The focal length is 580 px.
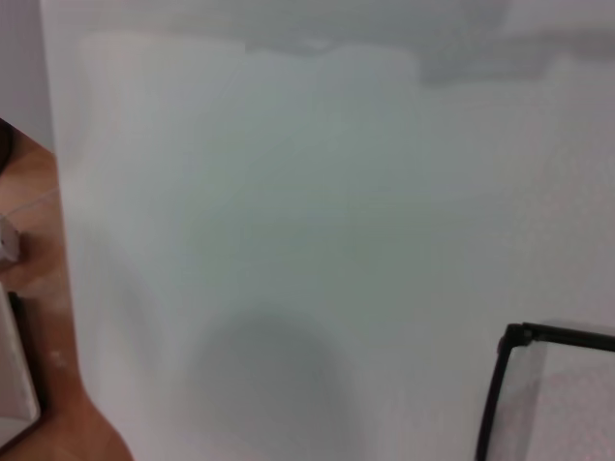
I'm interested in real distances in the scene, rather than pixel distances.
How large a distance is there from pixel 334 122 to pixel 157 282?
115mm

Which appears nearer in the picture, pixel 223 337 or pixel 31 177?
pixel 223 337

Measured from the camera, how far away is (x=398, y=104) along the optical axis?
0.271m

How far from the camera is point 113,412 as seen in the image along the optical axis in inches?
11.14

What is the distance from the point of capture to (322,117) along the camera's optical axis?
28.4 cm

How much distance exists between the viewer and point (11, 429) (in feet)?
3.480

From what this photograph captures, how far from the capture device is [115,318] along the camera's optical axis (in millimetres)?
293

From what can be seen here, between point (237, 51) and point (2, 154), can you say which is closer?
point (237, 51)

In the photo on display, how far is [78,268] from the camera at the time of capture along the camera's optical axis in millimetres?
314

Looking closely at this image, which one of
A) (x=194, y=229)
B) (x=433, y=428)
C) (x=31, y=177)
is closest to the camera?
(x=433, y=428)

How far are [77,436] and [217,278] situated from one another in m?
0.914

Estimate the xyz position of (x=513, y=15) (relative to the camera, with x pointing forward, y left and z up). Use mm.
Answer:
(267, -93, 97)

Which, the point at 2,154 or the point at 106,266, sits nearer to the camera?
the point at 106,266

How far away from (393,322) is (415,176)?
0.211 feet

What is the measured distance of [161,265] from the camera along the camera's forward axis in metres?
0.288

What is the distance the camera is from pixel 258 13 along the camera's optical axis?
327 millimetres

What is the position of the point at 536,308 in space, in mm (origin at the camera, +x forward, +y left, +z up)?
(217, -85, -29)

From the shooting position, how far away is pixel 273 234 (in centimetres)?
26.9

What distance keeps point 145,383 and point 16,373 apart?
0.949 metres

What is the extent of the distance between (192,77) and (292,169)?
94 mm

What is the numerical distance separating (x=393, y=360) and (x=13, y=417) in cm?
102.8

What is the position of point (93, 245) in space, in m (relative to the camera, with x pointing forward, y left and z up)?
(0.314, 0.113, -0.008)

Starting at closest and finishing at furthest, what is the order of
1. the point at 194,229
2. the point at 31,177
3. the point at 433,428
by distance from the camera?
the point at 433,428 → the point at 194,229 → the point at 31,177
